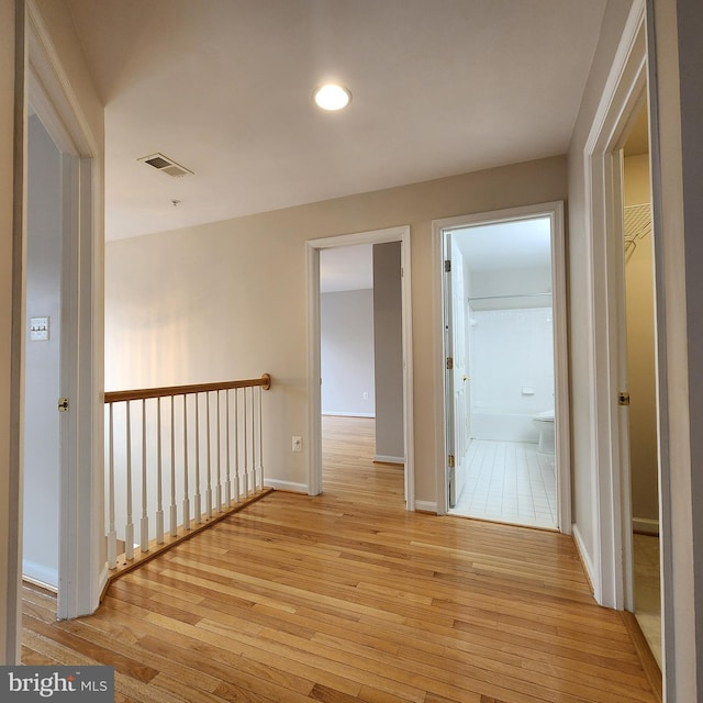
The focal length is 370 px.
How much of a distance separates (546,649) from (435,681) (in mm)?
448

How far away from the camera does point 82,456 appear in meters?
1.56

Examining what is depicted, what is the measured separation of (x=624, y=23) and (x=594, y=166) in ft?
1.87

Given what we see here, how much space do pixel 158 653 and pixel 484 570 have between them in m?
1.46

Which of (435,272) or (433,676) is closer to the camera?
(433,676)

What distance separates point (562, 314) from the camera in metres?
2.29

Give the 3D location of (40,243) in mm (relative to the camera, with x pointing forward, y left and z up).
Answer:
(2002, 1666, 579)

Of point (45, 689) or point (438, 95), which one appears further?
point (438, 95)

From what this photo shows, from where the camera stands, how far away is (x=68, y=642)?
1.40 meters

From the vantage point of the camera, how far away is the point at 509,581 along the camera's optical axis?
177cm

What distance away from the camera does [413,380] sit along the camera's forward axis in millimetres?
2635

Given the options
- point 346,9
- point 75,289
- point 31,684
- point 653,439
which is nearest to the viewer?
point 31,684

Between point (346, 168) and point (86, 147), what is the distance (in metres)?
1.43

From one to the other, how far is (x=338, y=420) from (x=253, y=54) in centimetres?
583

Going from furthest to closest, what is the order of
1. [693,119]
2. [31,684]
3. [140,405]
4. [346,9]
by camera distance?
[140,405] → [346,9] → [31,684] → [693,119]

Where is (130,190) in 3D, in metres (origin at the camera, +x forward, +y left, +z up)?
(2.73, 1.62, 1.18)

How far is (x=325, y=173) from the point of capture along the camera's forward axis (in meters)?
2.50

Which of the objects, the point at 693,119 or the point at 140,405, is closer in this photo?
the point at 693,119

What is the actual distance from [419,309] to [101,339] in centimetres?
187

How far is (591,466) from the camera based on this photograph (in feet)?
5.64

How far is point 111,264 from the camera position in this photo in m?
3.81

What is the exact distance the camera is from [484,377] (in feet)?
17.5

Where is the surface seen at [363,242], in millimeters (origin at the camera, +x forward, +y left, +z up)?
(2836, -87, 829)
